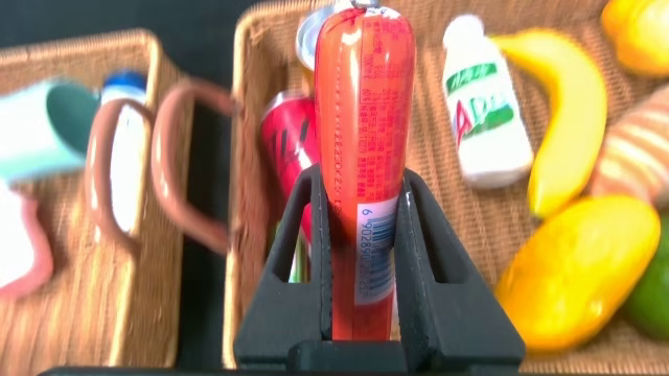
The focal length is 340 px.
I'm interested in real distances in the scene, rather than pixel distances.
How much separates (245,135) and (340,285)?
18.1 centimetres

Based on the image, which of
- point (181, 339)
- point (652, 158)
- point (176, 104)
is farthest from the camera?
point (181, 339)

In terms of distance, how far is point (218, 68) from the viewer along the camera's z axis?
0.370 meters

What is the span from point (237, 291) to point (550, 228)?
20.1 cm

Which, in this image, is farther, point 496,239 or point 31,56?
point 31,56

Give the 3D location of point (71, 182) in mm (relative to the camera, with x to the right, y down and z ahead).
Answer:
(-263, -10, 340)

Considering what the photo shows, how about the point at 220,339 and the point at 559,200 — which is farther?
the point at 220,339

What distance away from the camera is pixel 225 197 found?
1.047 feet

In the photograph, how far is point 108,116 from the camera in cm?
21.0

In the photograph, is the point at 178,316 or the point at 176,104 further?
the point at 178,316

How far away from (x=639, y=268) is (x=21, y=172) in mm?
473

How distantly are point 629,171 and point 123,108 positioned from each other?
345 mm

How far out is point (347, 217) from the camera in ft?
0.346

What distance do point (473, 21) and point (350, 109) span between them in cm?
26.8

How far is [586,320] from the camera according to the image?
18.9 cm

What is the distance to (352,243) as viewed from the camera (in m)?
0.109

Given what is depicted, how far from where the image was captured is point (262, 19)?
11.76 inches

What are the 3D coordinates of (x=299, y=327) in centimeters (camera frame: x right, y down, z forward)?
(-0.7, 2.9, 7.3)

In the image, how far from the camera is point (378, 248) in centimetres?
11.1

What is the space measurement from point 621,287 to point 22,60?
1.689 feet

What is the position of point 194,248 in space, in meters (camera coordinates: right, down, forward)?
(-0.124, 0.051, 0.306)

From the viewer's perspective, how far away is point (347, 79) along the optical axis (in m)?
0.087

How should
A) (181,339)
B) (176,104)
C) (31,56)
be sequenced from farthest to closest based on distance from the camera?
(31,56) → (181,339) → (176,104)
